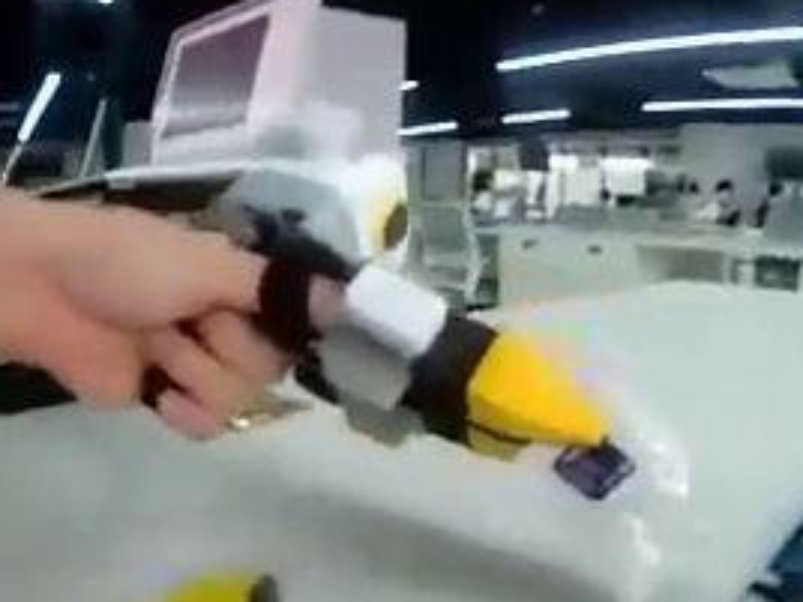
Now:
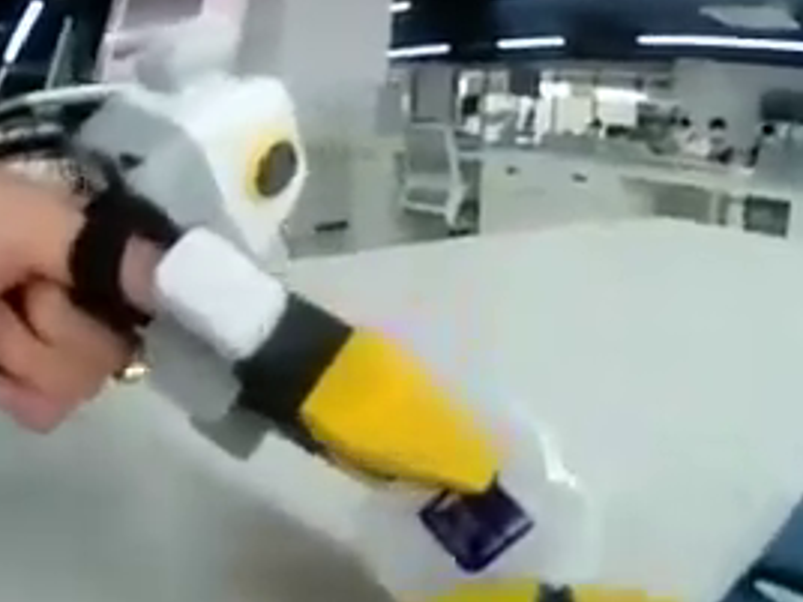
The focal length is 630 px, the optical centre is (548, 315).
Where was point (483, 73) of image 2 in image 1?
[491, 149]
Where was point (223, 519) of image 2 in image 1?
[362, 521]
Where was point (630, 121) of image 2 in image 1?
[639, 189]
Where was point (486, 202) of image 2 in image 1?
[505, 276]
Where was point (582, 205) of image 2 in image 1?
[598, 275]
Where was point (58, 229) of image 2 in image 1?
[242, 267]
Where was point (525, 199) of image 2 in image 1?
[542, 272]
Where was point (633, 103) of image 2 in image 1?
[641, 171]
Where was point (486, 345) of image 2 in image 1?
hidden
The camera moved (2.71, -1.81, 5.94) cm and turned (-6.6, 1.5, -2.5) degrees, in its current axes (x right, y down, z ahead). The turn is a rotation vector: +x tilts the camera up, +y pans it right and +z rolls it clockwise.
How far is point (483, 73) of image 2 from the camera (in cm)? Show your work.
In image 1: (491, 149)
Lens distortion: too large to triangulate
Estimated depth ≈ 539.5 cm
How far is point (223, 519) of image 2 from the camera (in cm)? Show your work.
In image 1: (362, 521)
Lens distortion: too large to triangulate
Estimated depth ≈ 19.2 cm
